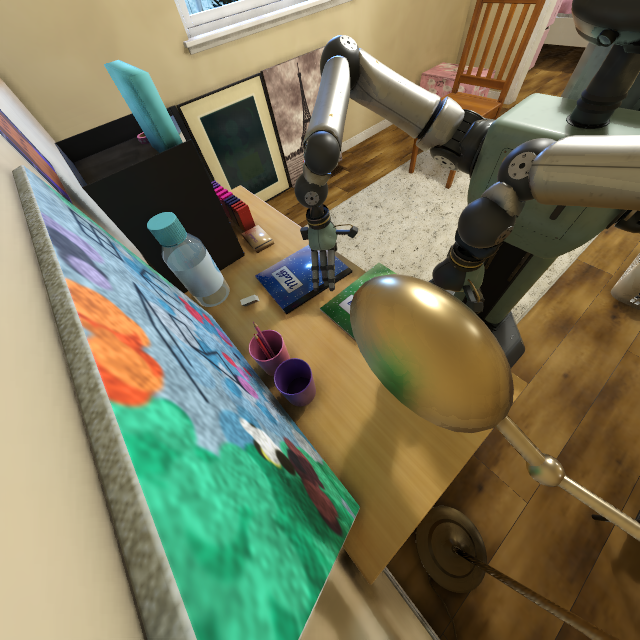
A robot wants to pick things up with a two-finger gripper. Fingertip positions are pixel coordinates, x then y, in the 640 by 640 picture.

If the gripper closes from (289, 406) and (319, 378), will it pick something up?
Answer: Yes

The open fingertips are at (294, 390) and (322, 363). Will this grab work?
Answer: No

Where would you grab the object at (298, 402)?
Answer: [[287, 406], [320, 380]]

